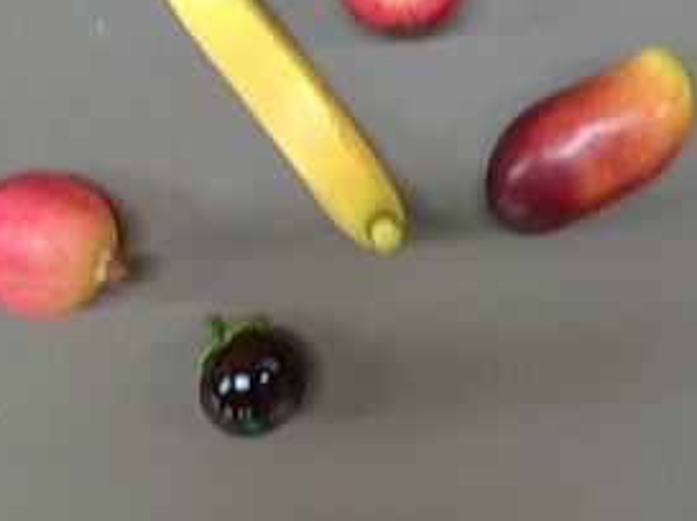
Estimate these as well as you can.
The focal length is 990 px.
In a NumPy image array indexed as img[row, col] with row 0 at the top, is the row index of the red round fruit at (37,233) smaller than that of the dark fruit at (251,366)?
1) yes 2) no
1
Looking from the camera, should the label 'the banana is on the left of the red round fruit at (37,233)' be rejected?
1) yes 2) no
1
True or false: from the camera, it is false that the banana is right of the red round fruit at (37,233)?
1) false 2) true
1
